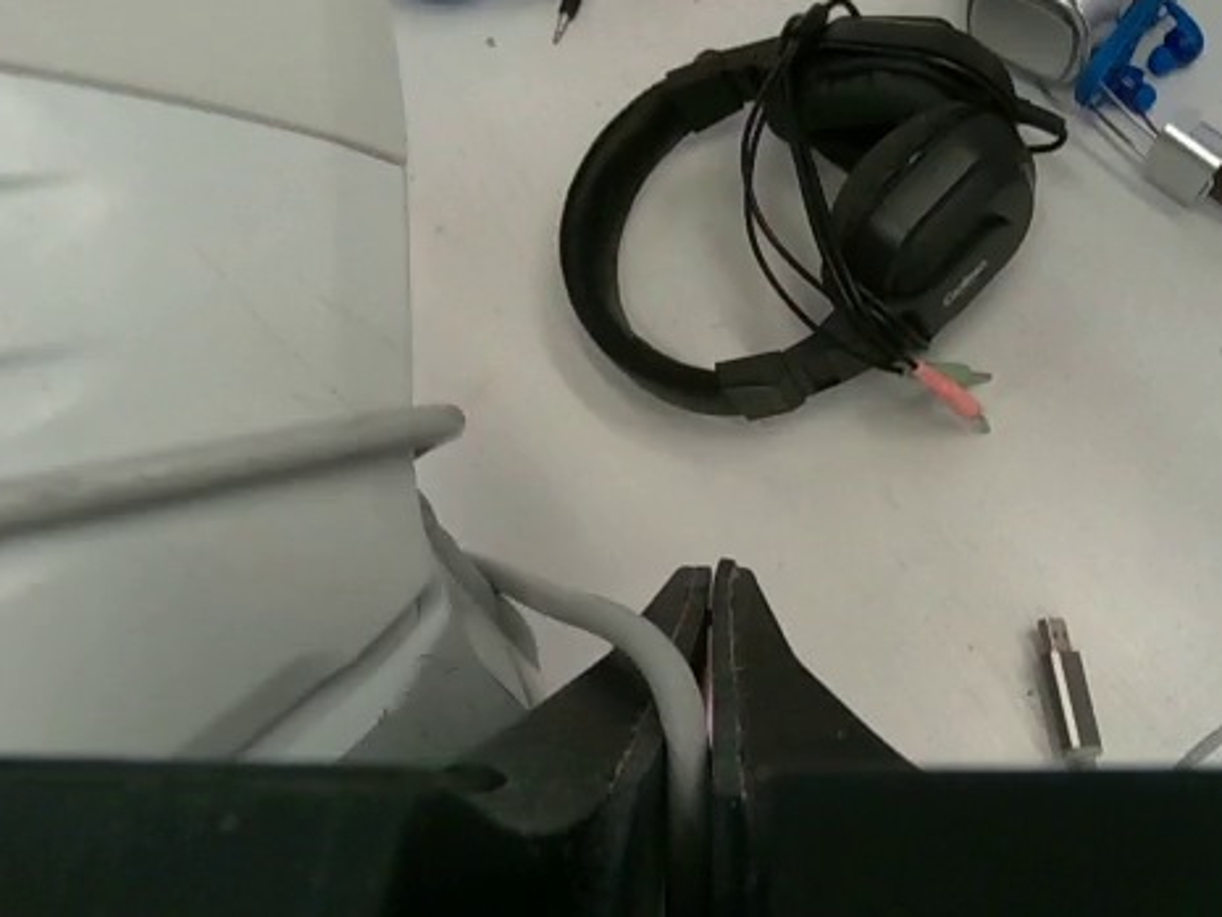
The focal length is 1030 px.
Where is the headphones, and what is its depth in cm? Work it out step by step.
Location: (905, 103)
Edges: (744, 415), (858, 16)
Span in the image = sqrt((858 - 744)**2 + (415 - 16)**2) = 415 px
Actual span ~ 15.1 cm
Depth = focal length * actual span / span in the image = 1030 * 15.1 / 415 = 37.5 cm
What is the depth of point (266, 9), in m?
0.104
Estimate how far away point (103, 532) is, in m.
0.091
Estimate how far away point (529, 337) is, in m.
0.439
